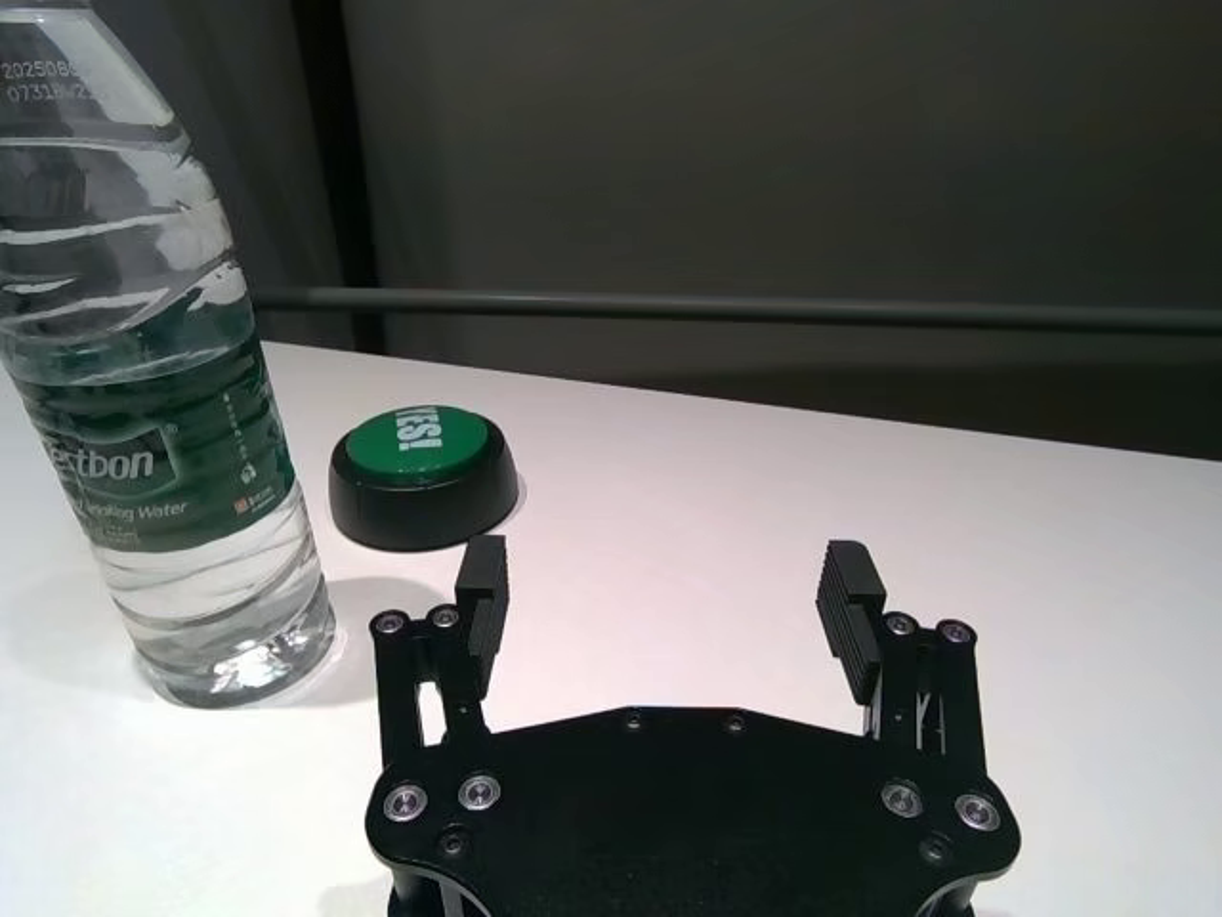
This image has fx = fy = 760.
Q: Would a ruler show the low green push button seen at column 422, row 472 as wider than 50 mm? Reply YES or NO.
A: YES
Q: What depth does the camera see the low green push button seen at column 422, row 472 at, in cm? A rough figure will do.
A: The depth is 32 cm.
